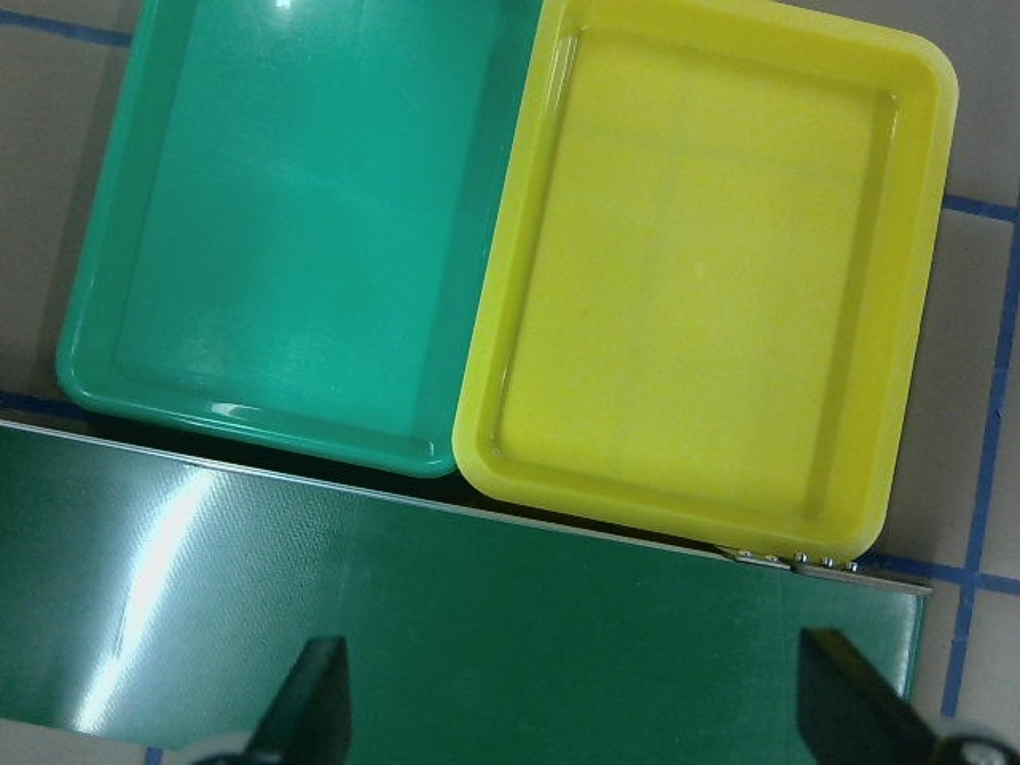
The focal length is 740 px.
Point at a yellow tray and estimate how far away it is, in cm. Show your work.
Position in the image: (702, 287)
Opposite edges: (498, 223), (921, 312)
Size in the image = sqrt((921 - 498)**2 + (312 - 223)**2) = 432 px
True size ~ 25.9 cm
Depth = focal length * true size / size in the image = 740 * 25.9 / 432 = 44.4 cm
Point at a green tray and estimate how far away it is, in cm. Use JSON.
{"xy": [289, 223], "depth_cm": 46.6}
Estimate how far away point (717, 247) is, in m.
0.472
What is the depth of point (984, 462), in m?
0.473
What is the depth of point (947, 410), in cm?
47.4
